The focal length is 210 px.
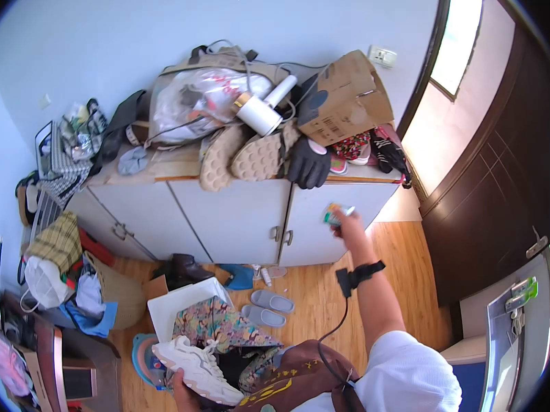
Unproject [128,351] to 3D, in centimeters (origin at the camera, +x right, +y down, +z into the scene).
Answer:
(-95.1, 96.6, 88.5)

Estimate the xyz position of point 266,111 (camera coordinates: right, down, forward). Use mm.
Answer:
(-22, -260, 538)

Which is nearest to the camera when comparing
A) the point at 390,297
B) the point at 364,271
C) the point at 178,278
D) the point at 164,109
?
the point at 390,297

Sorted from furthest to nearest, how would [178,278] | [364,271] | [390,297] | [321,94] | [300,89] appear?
[178,278], [300,89], [321,94], [364,271], [390,297]

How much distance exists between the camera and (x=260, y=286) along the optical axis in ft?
4.011

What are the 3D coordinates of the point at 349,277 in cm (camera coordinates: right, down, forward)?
(16.5, 15.7, 42.6)

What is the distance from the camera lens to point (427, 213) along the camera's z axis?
4.683 feet

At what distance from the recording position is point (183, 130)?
54.5cm

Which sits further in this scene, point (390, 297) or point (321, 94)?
point (321, 94)

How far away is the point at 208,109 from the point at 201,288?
775 millimetres

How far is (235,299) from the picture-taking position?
1179 millimetres

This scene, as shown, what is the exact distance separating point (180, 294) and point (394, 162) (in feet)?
3.461

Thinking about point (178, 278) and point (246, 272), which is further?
point (246, 272)

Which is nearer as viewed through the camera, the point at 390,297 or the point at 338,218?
the point at 390,297

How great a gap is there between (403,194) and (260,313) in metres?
1.523

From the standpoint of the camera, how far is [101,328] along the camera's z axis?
623 millimetres

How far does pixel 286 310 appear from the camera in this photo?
1127mm

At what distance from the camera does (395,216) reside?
1512mm

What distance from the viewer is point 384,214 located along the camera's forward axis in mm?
1536

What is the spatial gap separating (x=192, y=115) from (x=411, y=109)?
85.7cm

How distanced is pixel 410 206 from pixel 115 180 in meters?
1.991

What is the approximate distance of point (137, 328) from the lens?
0.960 m

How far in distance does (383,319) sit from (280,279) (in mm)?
986
